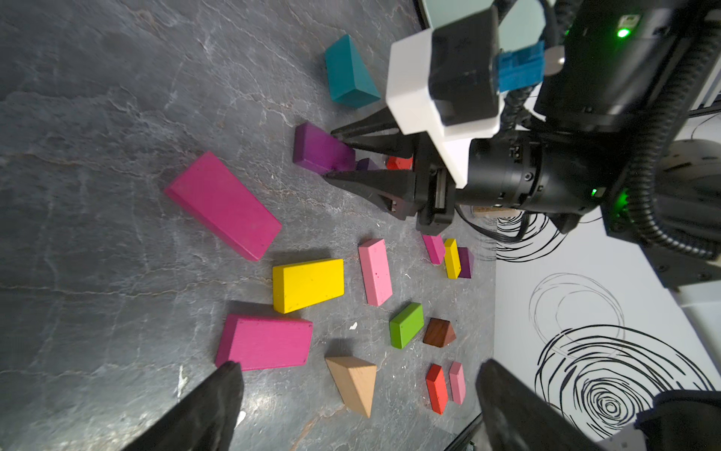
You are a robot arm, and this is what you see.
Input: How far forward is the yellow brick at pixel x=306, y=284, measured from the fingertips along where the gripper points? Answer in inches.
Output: 3.4 inches.
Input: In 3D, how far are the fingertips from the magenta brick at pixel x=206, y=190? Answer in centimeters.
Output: 11.5 centimeters.
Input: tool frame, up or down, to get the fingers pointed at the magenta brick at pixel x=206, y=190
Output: Up.
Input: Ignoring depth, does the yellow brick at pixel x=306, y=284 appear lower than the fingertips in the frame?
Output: No.
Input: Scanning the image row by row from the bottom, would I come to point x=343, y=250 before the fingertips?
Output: No.
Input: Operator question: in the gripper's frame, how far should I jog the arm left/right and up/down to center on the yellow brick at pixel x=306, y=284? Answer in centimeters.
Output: Left by 3.8 centimeters and down by 3.1 centimeters.
